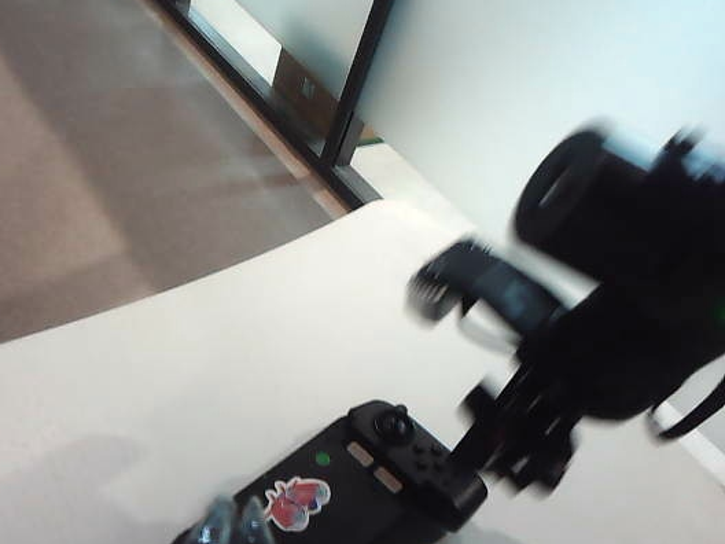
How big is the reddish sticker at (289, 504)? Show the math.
Physical size ≈ 3.7 cm
Edges: (268, 504), (326, 504)
Size in pixels = 326 - 268 = 58 px
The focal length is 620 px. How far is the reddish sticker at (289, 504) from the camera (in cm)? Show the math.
Depth = focal length · physical size / size in pixels = 620 · 3.7 / 58 = 39.6 cm
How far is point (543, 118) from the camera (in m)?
1.331
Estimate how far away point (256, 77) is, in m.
2.289
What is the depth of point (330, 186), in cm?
201.8
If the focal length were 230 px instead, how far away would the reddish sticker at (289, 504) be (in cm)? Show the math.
Depth = focal length · physical size / size in pixels = 230 · 3.7 / 58 = 14.7 cm
